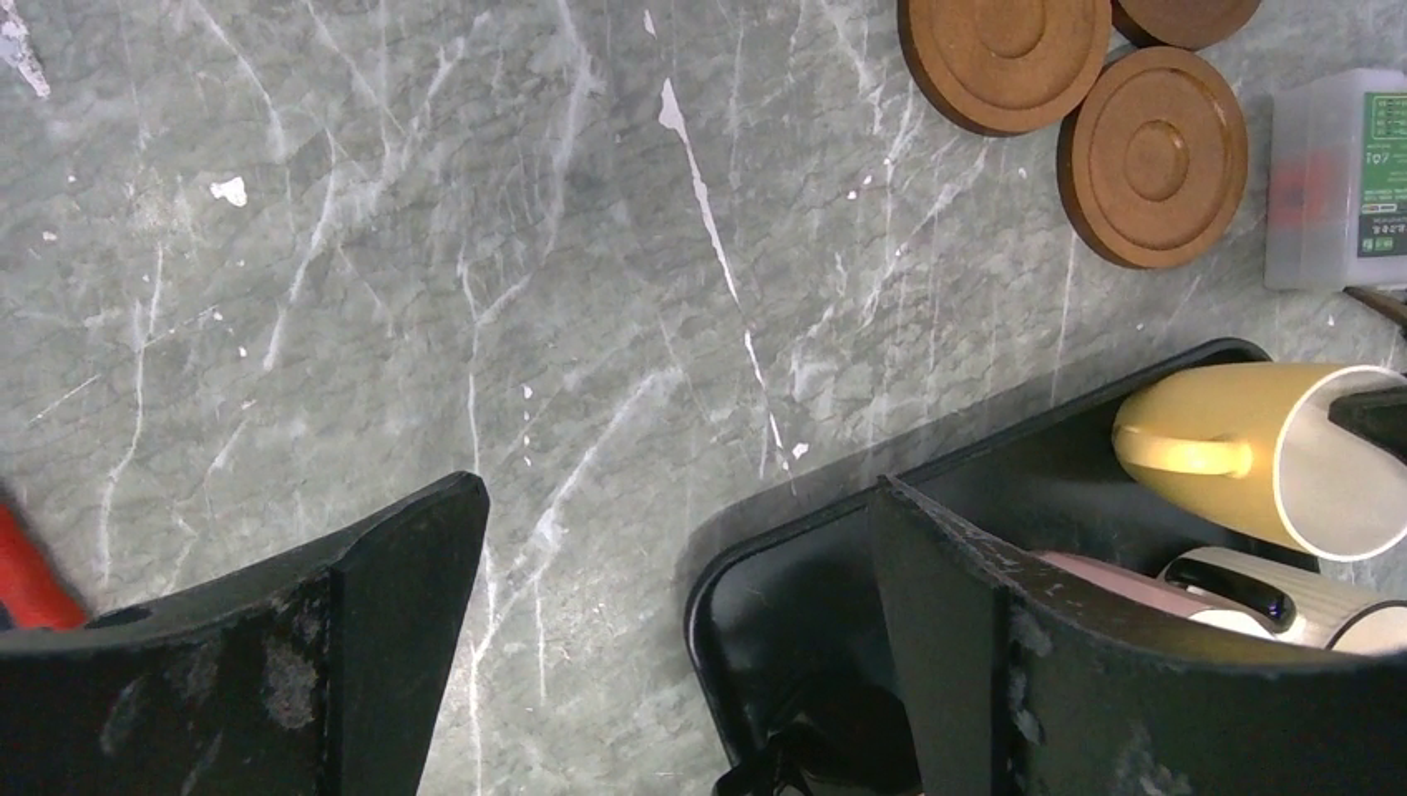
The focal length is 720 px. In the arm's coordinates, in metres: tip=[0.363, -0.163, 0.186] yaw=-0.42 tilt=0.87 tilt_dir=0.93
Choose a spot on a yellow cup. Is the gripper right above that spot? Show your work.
Yellow cup: pixel (1228, 440)
Spot straight below the gripper: (590, 422)
Offset right in the image ≈ 0.259 m
Offset up in the image ≈ -0.003 m
Image right, in the arm's axes = (cos(yaw), sin(yaw)) = (cos(-0.42), sin(-0.42)) = (0.913, -0.408)
Image up, in the arm's axes = (-sin(yaw), cos(yaw)) = (0.408, 0.913)
Move = offset right · image right + offset up · image up = 0.259 · (0.913, -0.408) + (-0.003) · (0.408, 0.913) = (0.235, -0.108) m
Target = tip + move = (0.363, -0.163) + (0.235, -0.108) = (0.598, -0.271) m
Length of the move = √(0.235² + (-0.108)²) = 0.259 m
Lined up (within 0.02 m)? 0.259 ≥ 0.02, so no
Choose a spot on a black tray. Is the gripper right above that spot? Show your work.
Black tray: pixel (783, 614)
Spot straight below the gripper: (590, 422)
Offset right in the image ≈ 0.093 m
Offset up in the image ≈ -0.093 m
Image right, in the arm's axes = (cos(yaw), sin(yaw)) = (cos(-0.42), sin(-0.42)) = (0.913, -0.408)
Image up, in the arm's axes = (-sin(yaw), cos(yaw)) = (0.408, 0.913)
Move = offset right · image right + offset up · image up = 0.093 · (0.913, -0.408) + (-0.093) · (0.408, 0.913) = (0.047, -0.123) m
Target = tip + move = (0.363, -0.163) + (0.047, -0.123) = (0.410, -0.286) m
Length of the move = √(0.047² + (-0.123)²) = 0.132 m
Lined up (within 0.02 m)? 0.132 ≥ 0.02, so no
